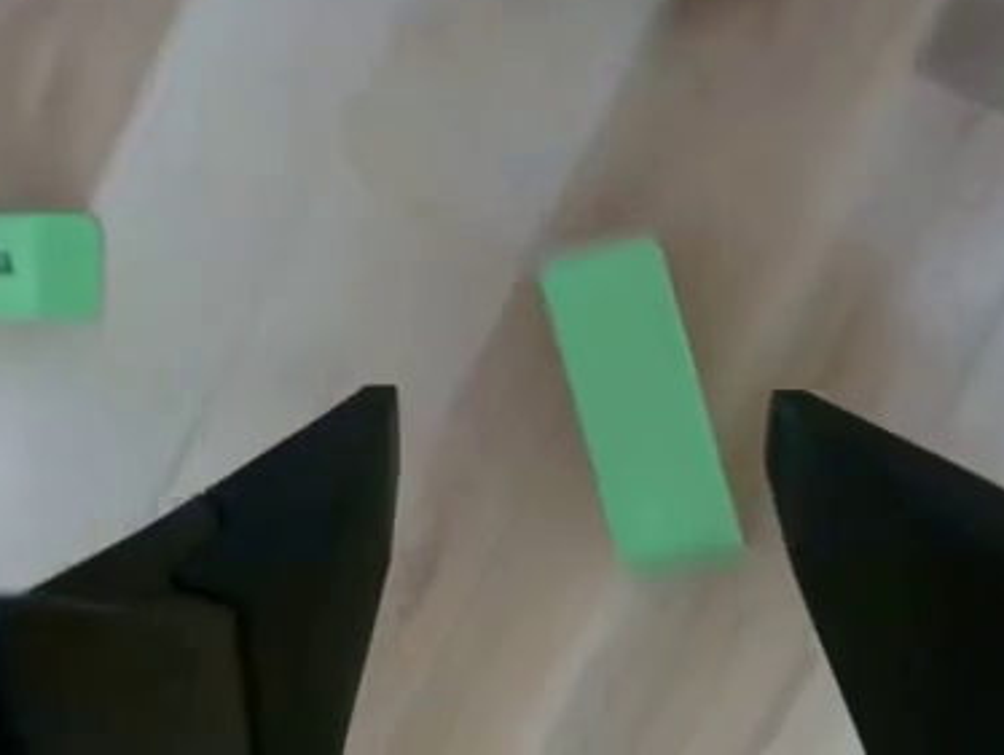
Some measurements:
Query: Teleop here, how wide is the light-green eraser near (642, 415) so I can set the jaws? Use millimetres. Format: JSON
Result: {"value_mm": 20}
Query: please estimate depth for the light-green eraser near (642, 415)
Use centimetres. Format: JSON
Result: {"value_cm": 14.3}
